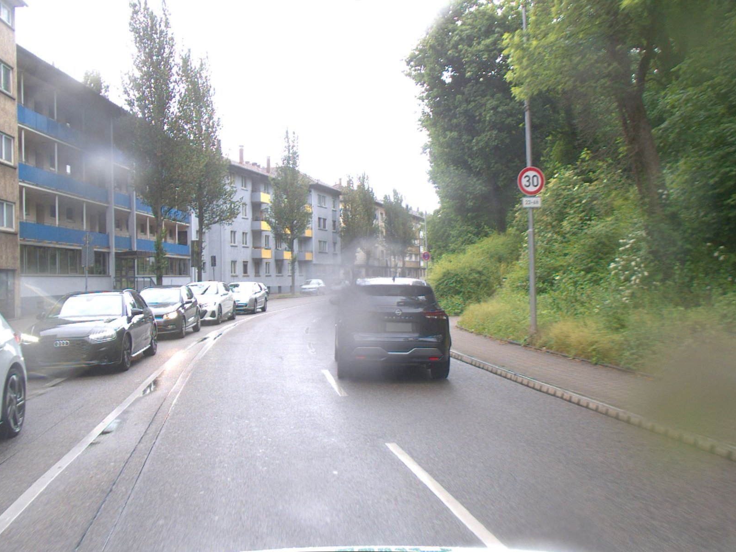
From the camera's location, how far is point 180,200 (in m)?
41.4

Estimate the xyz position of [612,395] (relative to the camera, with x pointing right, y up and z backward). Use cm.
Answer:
(317, -148, -972)

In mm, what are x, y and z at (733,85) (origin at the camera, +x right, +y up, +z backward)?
(8060, 4010, -16507)

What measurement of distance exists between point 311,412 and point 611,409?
3.64m

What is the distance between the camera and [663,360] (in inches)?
436

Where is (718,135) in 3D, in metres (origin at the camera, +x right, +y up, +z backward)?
(7.46, 2.85, -15.94)

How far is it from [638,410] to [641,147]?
315 inches

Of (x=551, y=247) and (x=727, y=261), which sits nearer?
(x=727, y=261)

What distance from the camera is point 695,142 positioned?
15635 mm

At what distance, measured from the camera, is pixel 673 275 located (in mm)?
15607

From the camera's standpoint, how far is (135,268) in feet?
161

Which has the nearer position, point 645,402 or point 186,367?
point 645,402

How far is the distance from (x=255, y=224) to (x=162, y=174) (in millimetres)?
34176

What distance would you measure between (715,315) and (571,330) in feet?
8.44

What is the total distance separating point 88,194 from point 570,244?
2904 cm

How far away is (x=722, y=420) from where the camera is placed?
787 cm

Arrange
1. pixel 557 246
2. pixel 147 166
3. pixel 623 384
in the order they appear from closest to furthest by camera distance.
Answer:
1. pixel 623 384
2. pixel 557 246
3. pixel 147 166

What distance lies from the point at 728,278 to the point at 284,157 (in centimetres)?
5776

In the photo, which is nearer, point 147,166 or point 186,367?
point 186,367

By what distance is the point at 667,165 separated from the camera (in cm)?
1565

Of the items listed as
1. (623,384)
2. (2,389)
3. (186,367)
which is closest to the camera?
(2,389)

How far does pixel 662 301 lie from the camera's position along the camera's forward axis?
43.2ft

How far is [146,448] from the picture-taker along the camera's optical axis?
703 cm
